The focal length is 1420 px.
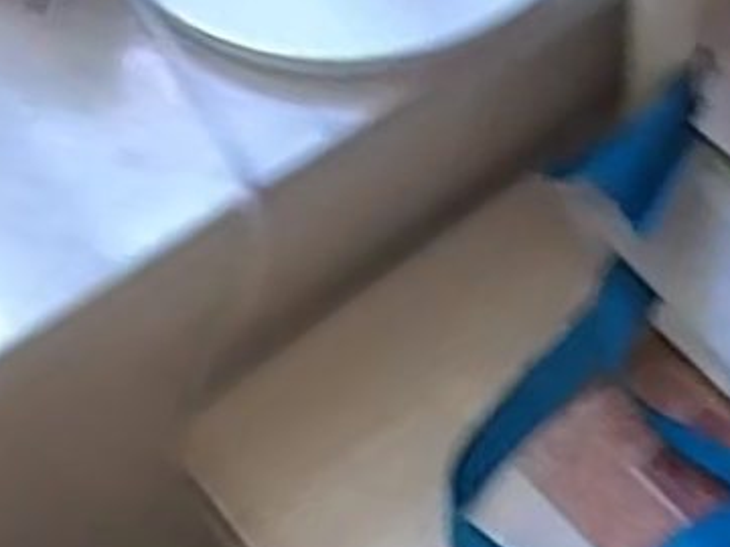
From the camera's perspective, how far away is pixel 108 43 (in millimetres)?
638

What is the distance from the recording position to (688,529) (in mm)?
647

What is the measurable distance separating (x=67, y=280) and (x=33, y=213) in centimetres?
3.5

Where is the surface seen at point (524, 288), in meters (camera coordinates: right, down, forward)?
(0.084, 0.008, 0.753)

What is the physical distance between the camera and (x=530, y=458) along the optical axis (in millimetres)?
673

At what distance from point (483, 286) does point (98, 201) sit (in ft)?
0.73

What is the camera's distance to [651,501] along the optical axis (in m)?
0.66

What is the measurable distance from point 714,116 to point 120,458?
1.062 feet

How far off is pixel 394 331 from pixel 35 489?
18.2 centimetres

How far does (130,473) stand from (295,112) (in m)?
0.22

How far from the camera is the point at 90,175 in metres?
0.61

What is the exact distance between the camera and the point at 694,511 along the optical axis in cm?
65.2

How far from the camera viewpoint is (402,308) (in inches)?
29.43

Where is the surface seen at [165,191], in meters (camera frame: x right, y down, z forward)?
(-0.078, -0.034, 0.606)

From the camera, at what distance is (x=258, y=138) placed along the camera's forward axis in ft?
1.99

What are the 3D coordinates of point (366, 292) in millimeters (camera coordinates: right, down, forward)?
(2, 10, 741)

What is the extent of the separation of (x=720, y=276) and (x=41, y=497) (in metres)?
0.34

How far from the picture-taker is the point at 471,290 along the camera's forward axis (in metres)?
0.75
